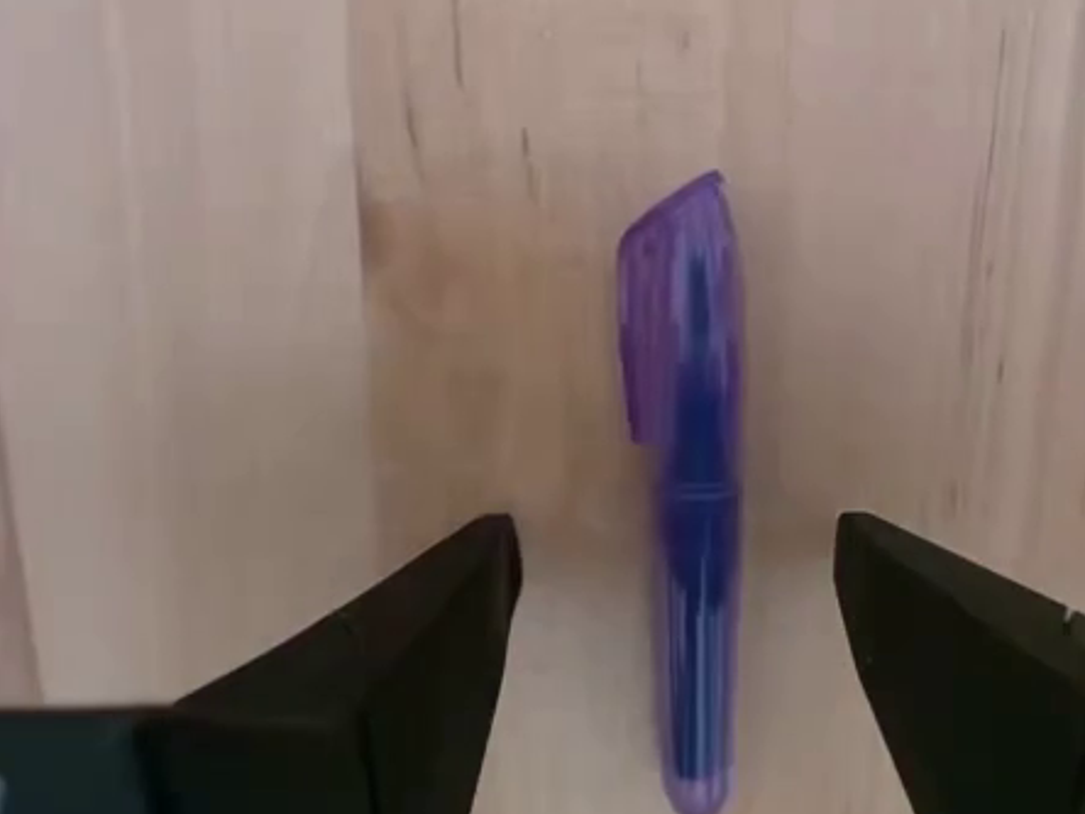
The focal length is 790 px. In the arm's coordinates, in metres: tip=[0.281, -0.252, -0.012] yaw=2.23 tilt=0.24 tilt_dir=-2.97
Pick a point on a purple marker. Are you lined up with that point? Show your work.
Purple marker: pixel (690, 499)
Spot straight below the gripper: (680, 556)
Error right in the picture ≈ -0.001 m
Error up in the picture ≈ 0.011 m
Picture right, in the arm's axes = (cos(yaw), sin(yaw)) = (cos(2.23), sin(2.23)) = (-0.612, 0.790)
Picture up, in the arm's axes = (-sin(yaw), cos(yaw)) = (-0.790, -0.612)
Move = error right × picture right + error up × picture up = -0.001 × (-0.612, 0.790) + 0.011 × (-0.790, -0.612) = (-0.008, -0.008) m
Goal = tip + move = (0.281, -0.252) + (-0.008, -0.008) = (0.273, -0.260) m
Length of the move = √((-0.008)² + (-0.008)²) = 0.011 m
Lined up (within 0.02 m)? 0.011 < 0.02, so yes
